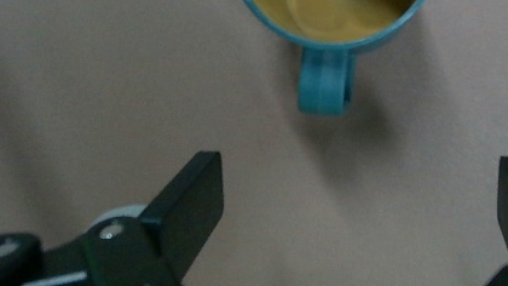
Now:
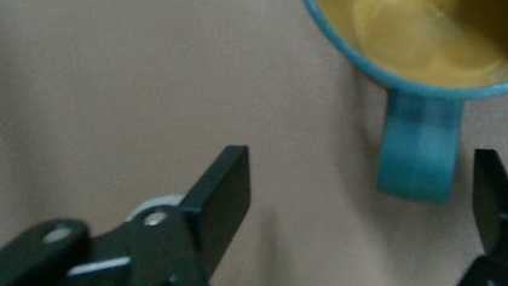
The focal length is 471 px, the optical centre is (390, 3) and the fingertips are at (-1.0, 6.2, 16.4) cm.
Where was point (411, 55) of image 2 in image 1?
[331, 20]
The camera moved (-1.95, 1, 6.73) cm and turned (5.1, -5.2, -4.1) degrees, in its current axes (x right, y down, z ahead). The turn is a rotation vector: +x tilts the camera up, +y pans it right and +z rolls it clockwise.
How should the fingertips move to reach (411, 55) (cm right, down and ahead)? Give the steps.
Match in image 1: (331, 20)
Lens distortion: small
With the camera's turn undone = (331, 20) rotated by (-5.1, 5.2, 4.1) degrees = (371, 59)
Parallax in x = 371 - 411 = -40 px
Pixels from centre = 371 - 390 = -19 px
Depth = (focal length × move right - pixels from centre × move ahead) / parallax = (471 × (-1.95) - (-19) × 6.73) / (-40) = (-918.45 - (-127.87)) / (-40) = -790.58 / (-40) = 19.8 cm
Right of the camera = (x - centre x) × depth / focal length = (411 - 390) × 19.8 / 471 = 0.9 cm
Down from the camera = (y - centre y) × depth / focal length = (55 - 3) × 19.8 / 471 = 2.2 cm
From the fingertips = (right, down, depth) - fingertips = (0.9, 2.2, 19.8) - (-1.0, 6.2, 16.4) = (1.9, -4.0, 3.4) cm
Between the fingers? no
